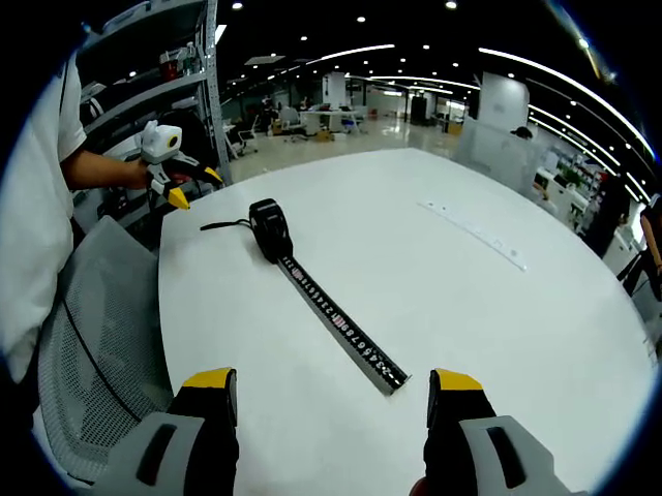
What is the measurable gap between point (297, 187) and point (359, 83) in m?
5.989

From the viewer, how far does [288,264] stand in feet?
1.060

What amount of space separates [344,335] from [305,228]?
0.223 meters

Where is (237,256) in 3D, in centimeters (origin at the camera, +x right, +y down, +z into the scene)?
(-16.5, -0.9, 34.8)

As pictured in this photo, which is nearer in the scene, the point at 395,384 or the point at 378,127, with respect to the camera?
the point at 395,384

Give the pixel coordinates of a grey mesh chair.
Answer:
(93,350)

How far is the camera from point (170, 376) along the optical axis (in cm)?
18.4

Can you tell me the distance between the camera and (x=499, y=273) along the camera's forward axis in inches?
12.01

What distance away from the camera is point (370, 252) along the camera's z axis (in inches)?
13.51

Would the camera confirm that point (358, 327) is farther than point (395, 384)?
Yes

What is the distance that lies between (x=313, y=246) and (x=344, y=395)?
23.4cm

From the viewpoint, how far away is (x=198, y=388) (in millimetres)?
71

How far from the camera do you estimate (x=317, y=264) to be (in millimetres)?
326

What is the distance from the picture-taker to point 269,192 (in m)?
0.548

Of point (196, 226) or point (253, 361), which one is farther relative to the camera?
point (196, 226)

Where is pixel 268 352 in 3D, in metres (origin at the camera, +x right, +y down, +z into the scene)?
(-0.073, 0.101, 0.223)

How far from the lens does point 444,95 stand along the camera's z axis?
3.937 m

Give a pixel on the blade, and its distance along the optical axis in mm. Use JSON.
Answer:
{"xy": [339, 326], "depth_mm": 245}

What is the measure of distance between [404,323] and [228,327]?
0.219 meters
